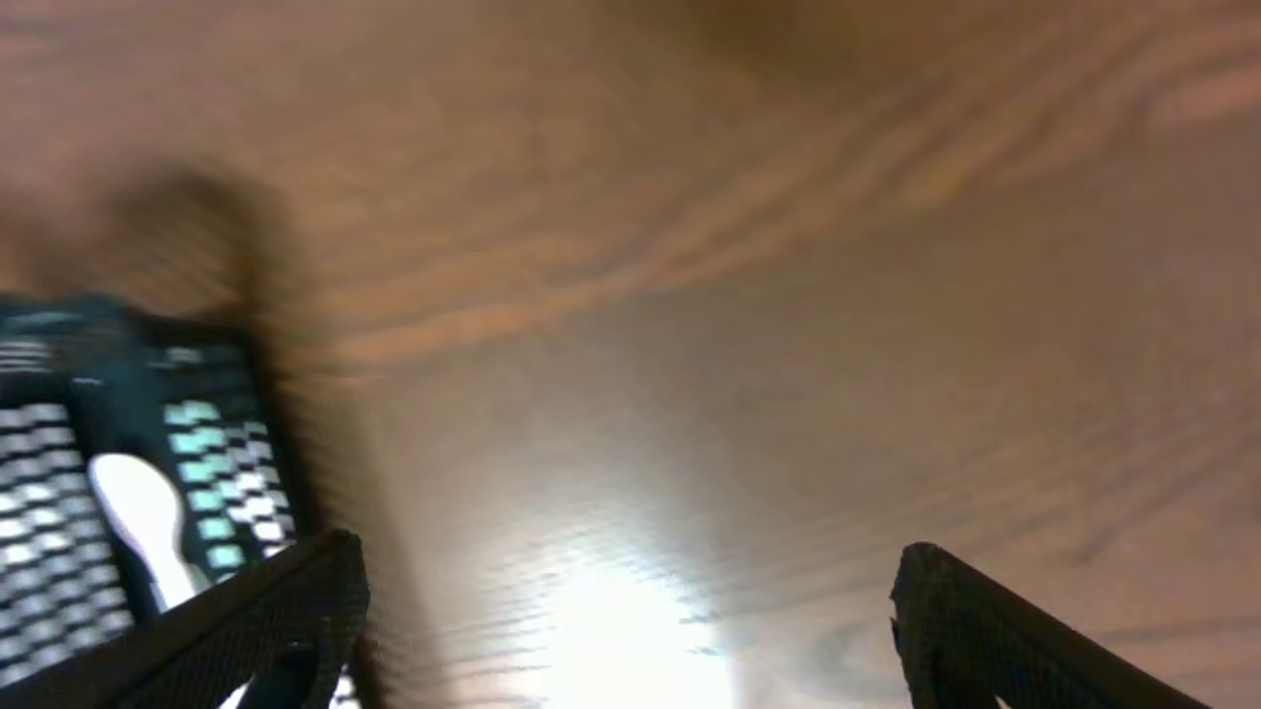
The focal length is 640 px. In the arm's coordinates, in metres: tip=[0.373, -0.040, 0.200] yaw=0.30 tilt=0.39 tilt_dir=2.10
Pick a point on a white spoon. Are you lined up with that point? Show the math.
White spoon: pixel (138, 495)
Where the gripper would land: (668, 403)
Gap right in the picture ≈ -0.268 m
Gap up in the picture ≈ -0.051 m
Picture right, in the arm's axes = (cos(yaw), sin(yaw)) = (cos(0.30), sin(0.30)) = (0.955, 0.296)
Picture up, in the arm's axes = (-sin(yaw), cos(yaw)) = (-0.296, 0.955)
Move = gap right × picture right + gap up × picture up = -0.268 × (0.955, 0.296) + (-0.051) × (-0.296, 0.955) = (-0.241, -0.128) m
Goal = tip + move = (0.373, -0.040) + (-0.241, -0.128) = (0.132, -0.168) m
Distance to move = √((-0.241)² + (-0.128)²) = 0.273 m
Lined up (within 0.02 m)? 0.273 ≥ 0.02, so no
